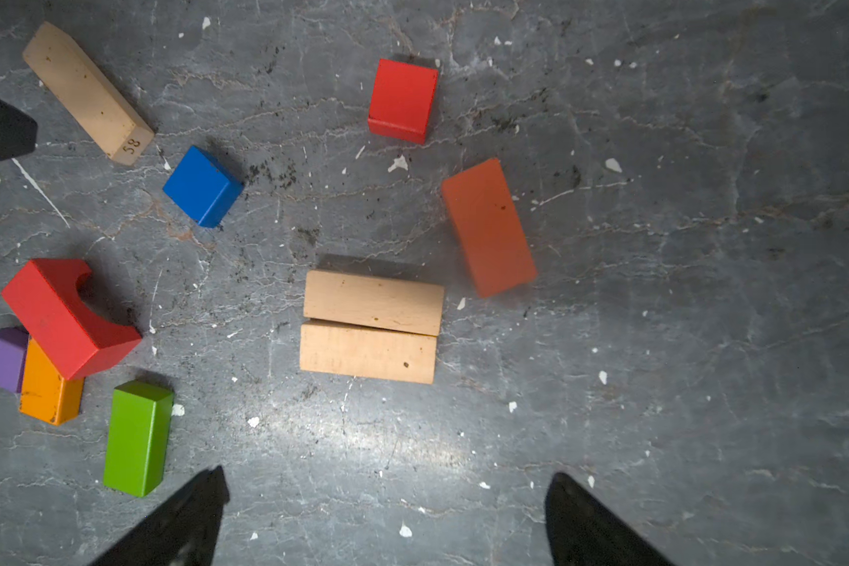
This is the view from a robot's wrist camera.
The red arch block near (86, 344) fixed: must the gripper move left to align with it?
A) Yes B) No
A) Yes
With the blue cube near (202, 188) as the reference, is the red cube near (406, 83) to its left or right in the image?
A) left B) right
B) right
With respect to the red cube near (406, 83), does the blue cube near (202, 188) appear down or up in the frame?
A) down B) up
A) down
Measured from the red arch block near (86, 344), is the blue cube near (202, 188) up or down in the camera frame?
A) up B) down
A) up
